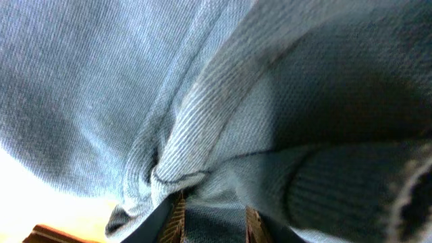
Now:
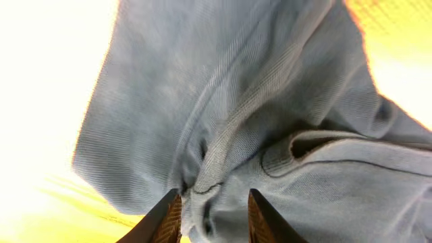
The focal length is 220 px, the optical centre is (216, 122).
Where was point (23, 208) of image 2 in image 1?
[61, 199]
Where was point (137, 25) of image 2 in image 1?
out of view
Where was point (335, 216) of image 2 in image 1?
out of view
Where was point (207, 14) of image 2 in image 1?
out of view
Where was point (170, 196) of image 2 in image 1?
on the gripper
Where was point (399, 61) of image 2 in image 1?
out of view
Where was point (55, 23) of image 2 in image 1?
out of view
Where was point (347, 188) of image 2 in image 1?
out of view
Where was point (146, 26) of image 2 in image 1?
out of view
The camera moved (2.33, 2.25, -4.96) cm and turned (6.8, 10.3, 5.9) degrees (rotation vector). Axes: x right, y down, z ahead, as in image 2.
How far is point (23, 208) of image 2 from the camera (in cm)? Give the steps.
Match in image 1: (61, 199)
Lens distortion: small
Corrected for the turn = (61, 199) rotated by (-6.8, -10.3, -5.9) degrees = (-7, 268)
Shift in y = 268 - 208 = 60 px
Pixels from centre = 268 - 122 = 146 px
Depth = (focal length * move down - pixels from centre * move ahead) / shift = (220 * 2.25 - 146 * (-4.96)) / 60 = (495 - (-724.16)) / 60 = 1219.16 / 60 = 20.3 cm
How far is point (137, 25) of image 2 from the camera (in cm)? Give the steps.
Match in image 1: out of view, so can't triangulate
Depth by eye ~ 12.7 cm
